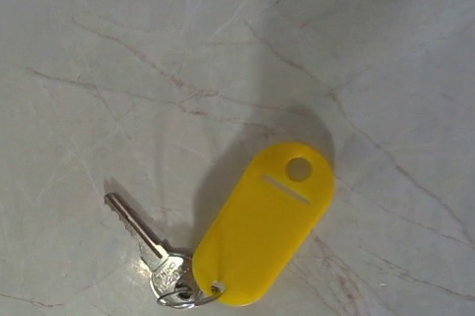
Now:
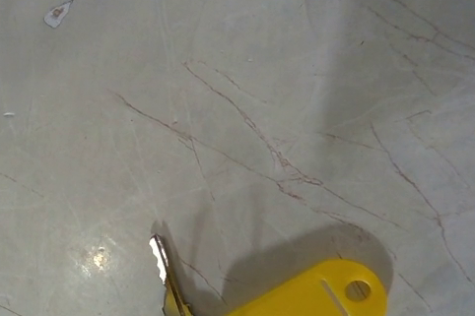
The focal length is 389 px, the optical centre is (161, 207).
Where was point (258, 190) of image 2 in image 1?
[164, 117]
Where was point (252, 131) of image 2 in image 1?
[144, 62]
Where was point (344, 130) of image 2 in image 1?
[222, 34]
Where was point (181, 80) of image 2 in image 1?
[73, 35]
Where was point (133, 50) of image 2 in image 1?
[28, 22]
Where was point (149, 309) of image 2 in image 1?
[104, 259]
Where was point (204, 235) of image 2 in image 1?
[131, 175]
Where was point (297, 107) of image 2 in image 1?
[176, 27]
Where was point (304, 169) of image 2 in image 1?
[198, 84]
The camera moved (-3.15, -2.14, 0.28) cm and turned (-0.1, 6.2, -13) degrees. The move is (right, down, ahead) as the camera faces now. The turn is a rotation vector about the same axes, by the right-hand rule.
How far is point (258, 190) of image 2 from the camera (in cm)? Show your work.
In image 1: (164, 117)
Lens distortion: small
With the camera's turn undone = (164, 117) rotated by (0.1, -6.2, 13) degrees = (142, 114)
Disparity in x = 142 - 258 = -116 px
Pixels from centre = 142 - 161 = -19 px
Depth = (focal length · move right - pixels from centre · move ahead) / disparity = (389 · (-3.15) - (-19) · 0.28) / (-116) = (-1225.35 - (-5.32)) / (-116) = -1220.03 / (-116) = 10.5 cm
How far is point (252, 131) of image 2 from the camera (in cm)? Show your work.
In image 1: (144, 62)
Lens distortion: small
With the camera's turn undone = (144, 62) rotated by (0.1, -6.2, 13) degrees = (135, 55)
Disparity in x = 135 - 252 = -117 px
Pixels from centre = 135 - 161 = -26 px
Depth = (focal length · move right - pixels from centre · move ahead) / disparity = (389 · (-3.15) - (-26) · 0.28) / (-117) = (-1225.35 - (-7.28)) / (-117) = -1218.07 / (-117) = 10.4 cm
